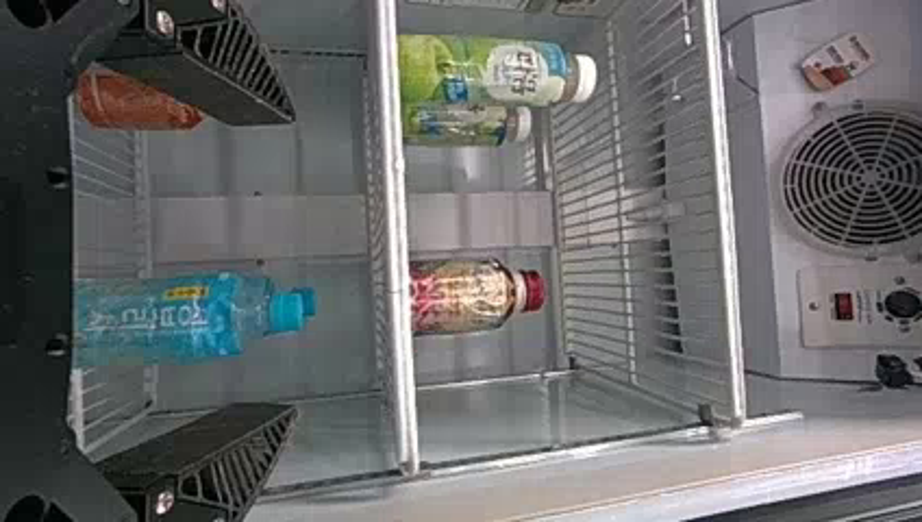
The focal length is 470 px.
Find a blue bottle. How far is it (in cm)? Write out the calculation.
Location: (181, 320)
Opposite edges: (191, 277), (196, 359)
Apparent size = √((196 - 191)² + (359 - 277)²) = 82 px
Physical size ≈ 6.0 cm
Distance from the camera = focal length × physical size / apparent size = 470 × 6.0 / 82 = 34.4 cm
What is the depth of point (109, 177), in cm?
58.0
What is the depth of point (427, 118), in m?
0.52
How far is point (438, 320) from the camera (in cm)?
39.4
